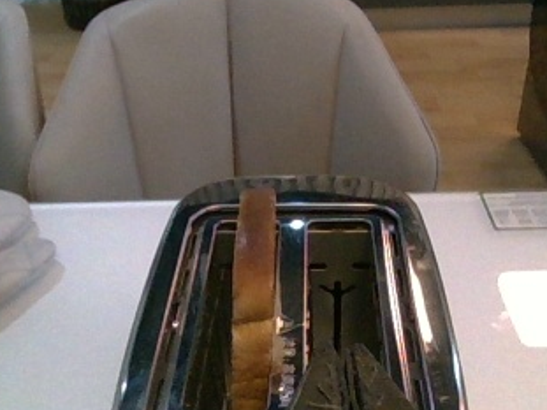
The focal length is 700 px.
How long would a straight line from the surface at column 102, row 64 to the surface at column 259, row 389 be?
approximately 0.634 m

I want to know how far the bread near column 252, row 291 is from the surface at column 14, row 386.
approximately 0.327 m

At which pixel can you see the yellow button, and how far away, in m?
not in the image

